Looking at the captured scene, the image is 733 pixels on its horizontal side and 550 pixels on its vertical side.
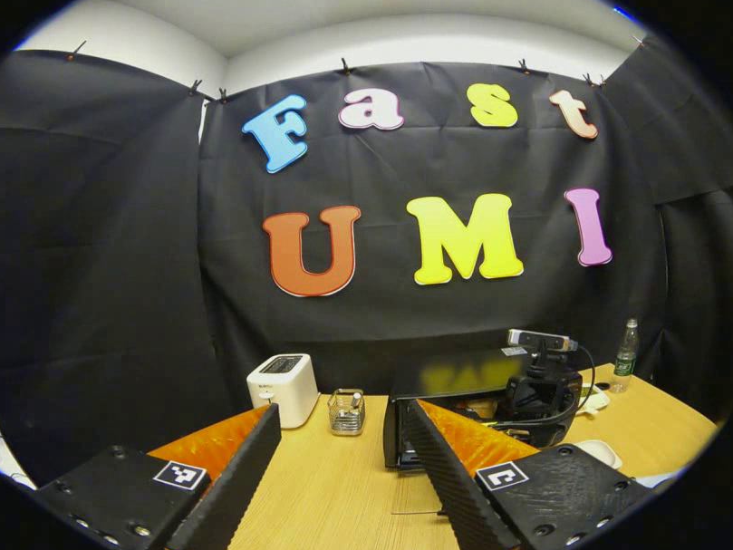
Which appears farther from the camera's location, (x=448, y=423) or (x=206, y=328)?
(x=206, y=328)

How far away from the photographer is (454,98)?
2.768ft

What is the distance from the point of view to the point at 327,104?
88.4 centimetres

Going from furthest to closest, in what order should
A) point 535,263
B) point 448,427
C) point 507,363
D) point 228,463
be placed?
point 535,263 → point 507,363 → point 448,427 → point 228,463

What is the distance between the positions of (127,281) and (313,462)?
2.176 ft

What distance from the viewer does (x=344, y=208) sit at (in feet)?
2.74

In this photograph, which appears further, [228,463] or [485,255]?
[485,255]

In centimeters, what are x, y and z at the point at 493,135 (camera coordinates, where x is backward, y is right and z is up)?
(-82.2, 44.3, 54.3)

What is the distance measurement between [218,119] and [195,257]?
652 millimetres

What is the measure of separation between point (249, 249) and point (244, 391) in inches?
21.27

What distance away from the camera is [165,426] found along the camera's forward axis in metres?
0.57

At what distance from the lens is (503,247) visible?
77.7cm

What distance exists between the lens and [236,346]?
2.781ft

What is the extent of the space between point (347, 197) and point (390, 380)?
63.1 centimetres

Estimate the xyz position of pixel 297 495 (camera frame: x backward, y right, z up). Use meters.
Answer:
(-0.334, -0.106, -0.412)

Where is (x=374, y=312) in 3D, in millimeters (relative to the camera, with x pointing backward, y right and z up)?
(-801, 23, -118)

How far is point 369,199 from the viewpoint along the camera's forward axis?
33.19 inches

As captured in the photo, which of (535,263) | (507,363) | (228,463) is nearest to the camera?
(228,463)

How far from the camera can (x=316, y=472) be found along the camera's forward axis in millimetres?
402

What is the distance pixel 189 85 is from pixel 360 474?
4.985ft

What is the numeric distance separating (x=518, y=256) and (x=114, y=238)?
3.689 feet

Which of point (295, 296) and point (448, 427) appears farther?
point (295, 296)

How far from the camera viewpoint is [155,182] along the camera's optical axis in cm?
64.9
